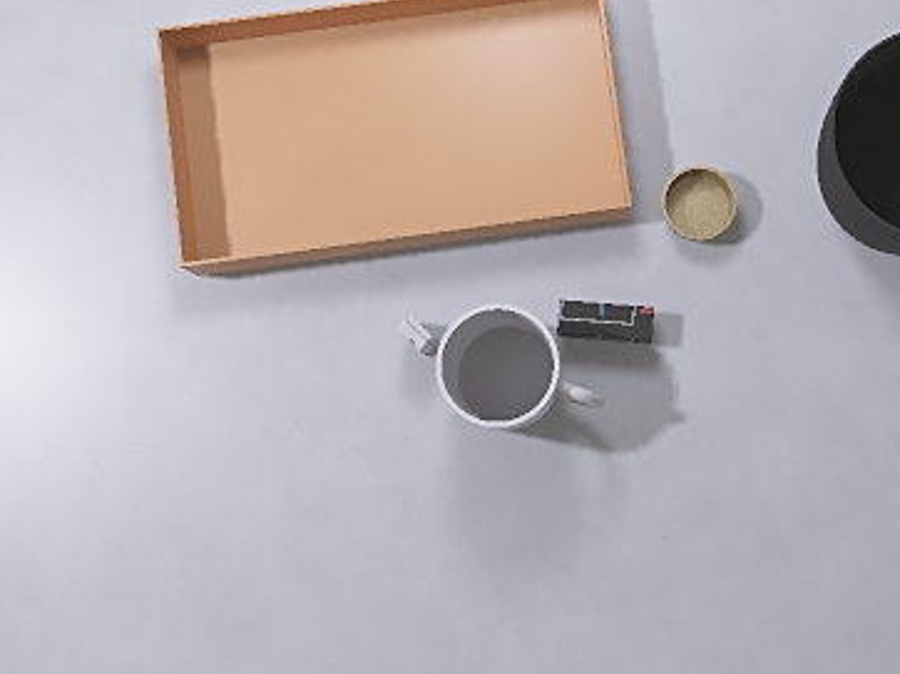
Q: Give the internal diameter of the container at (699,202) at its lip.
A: roughly 0.053 m
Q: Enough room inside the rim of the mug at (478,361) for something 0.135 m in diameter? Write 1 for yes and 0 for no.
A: 0
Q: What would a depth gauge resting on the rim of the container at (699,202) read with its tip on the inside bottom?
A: roughly 0.022 m
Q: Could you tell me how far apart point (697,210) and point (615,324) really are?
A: roughly 0.117 m
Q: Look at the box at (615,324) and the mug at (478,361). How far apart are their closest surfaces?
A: roughly 0.007 m
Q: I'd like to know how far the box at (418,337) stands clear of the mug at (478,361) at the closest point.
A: roughly 0.015 m
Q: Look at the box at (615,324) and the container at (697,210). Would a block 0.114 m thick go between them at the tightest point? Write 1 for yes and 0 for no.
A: 0
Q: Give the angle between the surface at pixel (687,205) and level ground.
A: roughly 0°
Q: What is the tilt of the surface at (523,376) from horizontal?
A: roughly 0°
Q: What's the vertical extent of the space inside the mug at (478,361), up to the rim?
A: roughly 0.109 m
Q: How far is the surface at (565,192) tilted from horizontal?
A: roughly 0°
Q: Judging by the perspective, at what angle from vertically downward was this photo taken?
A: roughly 8°
